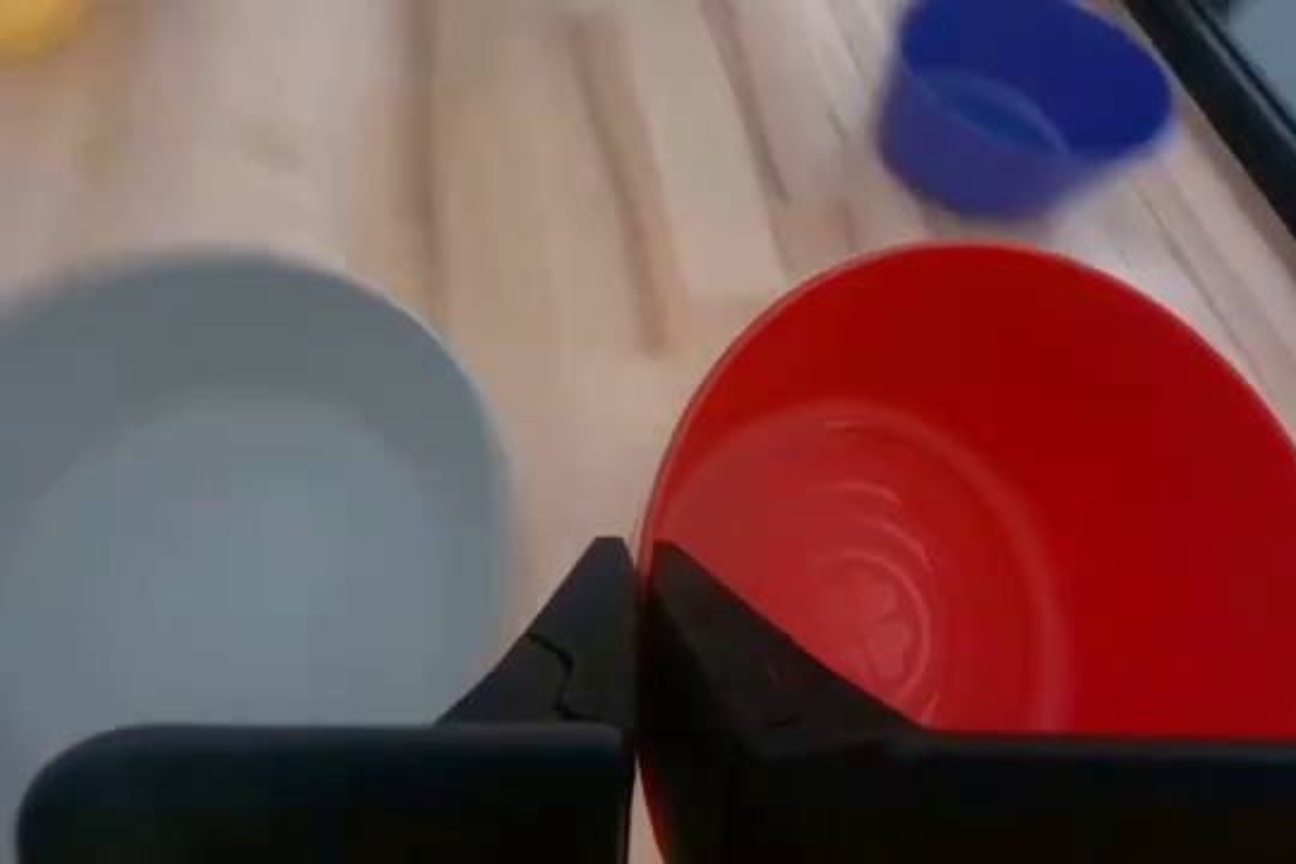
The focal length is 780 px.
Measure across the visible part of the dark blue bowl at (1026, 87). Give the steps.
Real size ≈ 11.6 cm
Edges: (882, 109), (1170, 109)
Size in pixels = 1170 − 882 = 288 px
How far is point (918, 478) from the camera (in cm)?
14.2
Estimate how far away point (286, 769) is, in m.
0.03
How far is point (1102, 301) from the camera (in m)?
0.13
